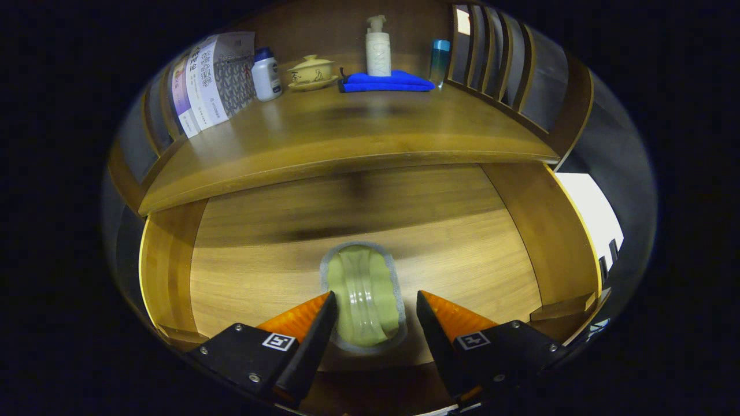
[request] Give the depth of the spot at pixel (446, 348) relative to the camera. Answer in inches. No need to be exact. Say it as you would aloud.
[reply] Three inches.
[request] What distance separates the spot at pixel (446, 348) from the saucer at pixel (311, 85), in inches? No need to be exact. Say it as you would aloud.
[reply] Fifteen inches.
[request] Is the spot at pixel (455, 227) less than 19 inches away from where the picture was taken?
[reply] Yes.
